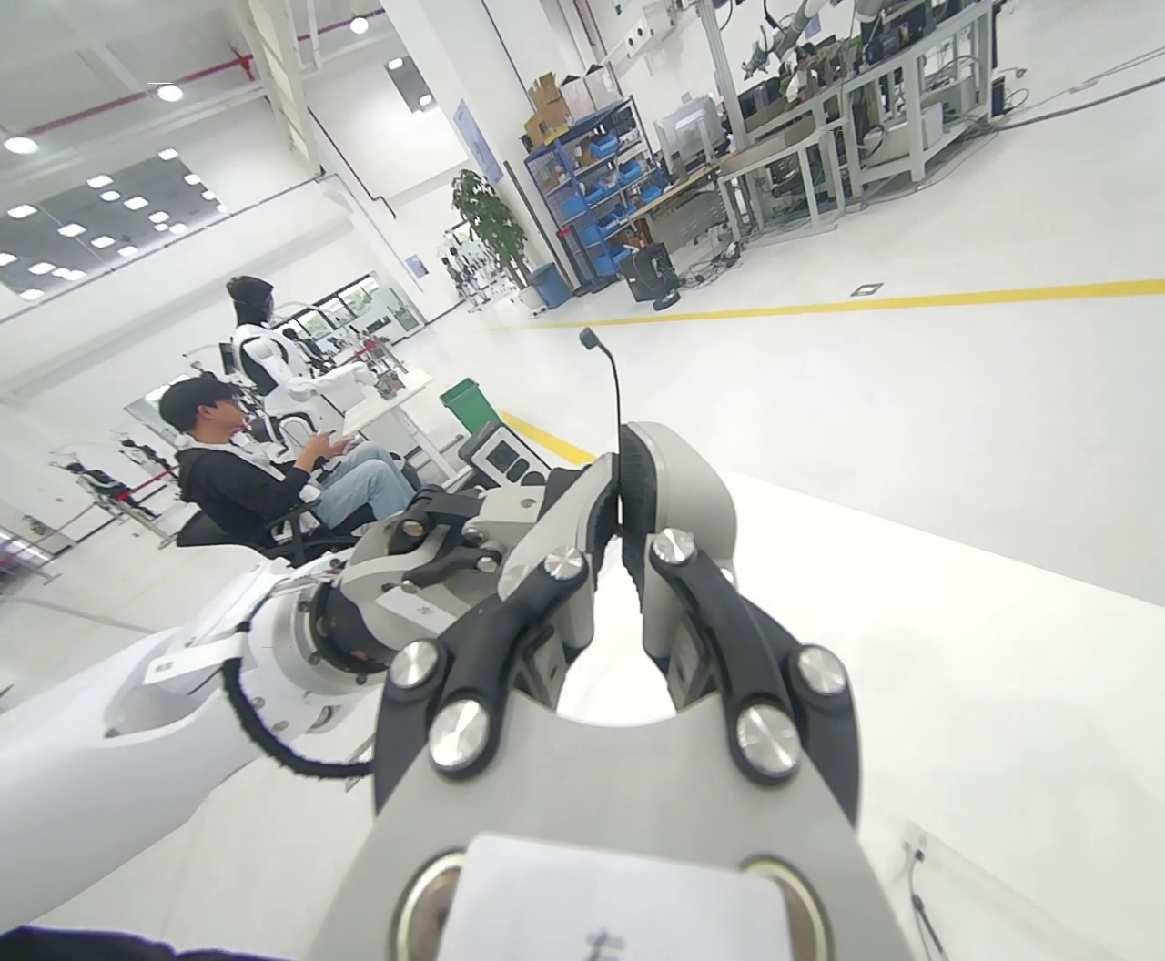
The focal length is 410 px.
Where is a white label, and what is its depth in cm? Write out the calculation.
Location: (528, 899)
Endpoints: (455, 897), (782, 897)
Apparent size = 782 - 455 = 327 px
True size ~ 3.5 cm
Depth = focal length * true size / apparent size = 410 * 3.5 / 327 = 4.4 cm
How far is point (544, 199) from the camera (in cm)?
451.6
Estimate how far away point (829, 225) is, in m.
3.09
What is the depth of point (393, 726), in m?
0.06
